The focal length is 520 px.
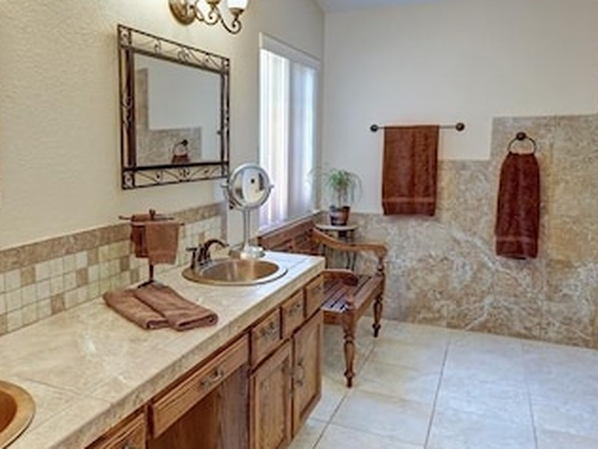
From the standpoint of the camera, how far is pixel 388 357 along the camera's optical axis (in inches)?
145

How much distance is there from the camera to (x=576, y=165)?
12.7 feet

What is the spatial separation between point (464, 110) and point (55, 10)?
314 cm

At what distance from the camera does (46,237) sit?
1.57 metres

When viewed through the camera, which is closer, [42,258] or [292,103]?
[42,258]

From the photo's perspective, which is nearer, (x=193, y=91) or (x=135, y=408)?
(x=135, y=408)

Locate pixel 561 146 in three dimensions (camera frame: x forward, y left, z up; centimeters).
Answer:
(388, -169, 53)

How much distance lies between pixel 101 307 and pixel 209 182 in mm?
1051

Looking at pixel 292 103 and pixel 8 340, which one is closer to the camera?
pixel 8 340

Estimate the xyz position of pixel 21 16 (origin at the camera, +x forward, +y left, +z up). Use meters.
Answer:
(1.41, 0.84, 0.63)

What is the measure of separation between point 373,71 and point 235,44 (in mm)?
1668

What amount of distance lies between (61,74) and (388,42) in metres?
3.01

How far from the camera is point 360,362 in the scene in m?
3.55

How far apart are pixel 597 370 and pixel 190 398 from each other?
10.1 ft

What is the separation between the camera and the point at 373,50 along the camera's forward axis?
413cm

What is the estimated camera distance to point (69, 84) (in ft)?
5.31

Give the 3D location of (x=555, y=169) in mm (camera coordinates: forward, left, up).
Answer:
(3905, -1665, 380)

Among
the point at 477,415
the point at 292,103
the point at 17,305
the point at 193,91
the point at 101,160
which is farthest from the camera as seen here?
the point at 292,103

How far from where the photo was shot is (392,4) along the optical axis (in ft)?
13.2

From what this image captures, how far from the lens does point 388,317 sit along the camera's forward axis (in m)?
4.38

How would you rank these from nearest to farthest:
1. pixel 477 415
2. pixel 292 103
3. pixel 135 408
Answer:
pixel 135 408 < pixel 477 415 < pixel 292 103

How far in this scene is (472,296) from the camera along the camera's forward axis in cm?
420

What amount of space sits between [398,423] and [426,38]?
2694 millimetres
